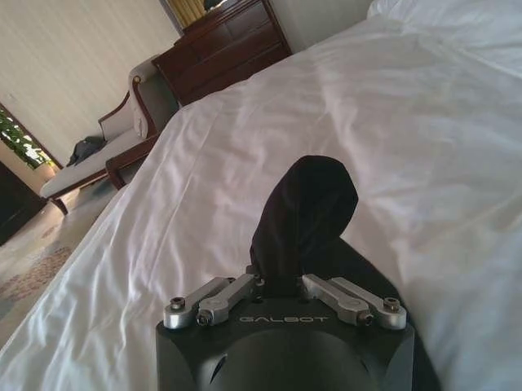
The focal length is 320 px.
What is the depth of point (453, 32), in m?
0.708
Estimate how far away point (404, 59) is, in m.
0.756
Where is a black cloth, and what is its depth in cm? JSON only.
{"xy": [91, 144], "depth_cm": 361.5}
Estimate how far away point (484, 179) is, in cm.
38.8
